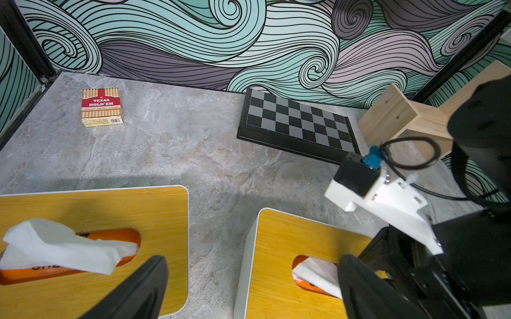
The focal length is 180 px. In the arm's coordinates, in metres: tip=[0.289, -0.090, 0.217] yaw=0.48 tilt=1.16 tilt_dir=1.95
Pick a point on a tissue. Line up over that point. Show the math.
Tissue: pixel (317, 273)
Going straight down, the gripper lands at: (219, 297)
Offset right in the picture: about 0.118 m
Offset up in the picture: about 0.021 m
Picture right, in the arm's axes = (cos(yaw), sin(yaw)) = (cos(0.48), sin(0.48)) = (0.887, 0.462)
Picture up, in the arm's axes = (-sin(yaw), cos(yaw)) = (-0.462, 0.887)
Move = offset right * picture right + offset up * picture up = 0.118 * (0.887, 0.462) + 0.021 * (-0.462, 0.887) = (0.095, 0.073) m
Goal = tip + move = (0.289, -0.090) + (0.095, 0.073) = (0.384, -0.017) m
Distance to move = sqrt(0.095^2 + 0.073^2) = 0.120 m
Already lined up (within 0.02 m)? 0.120 >= 0.02, so no
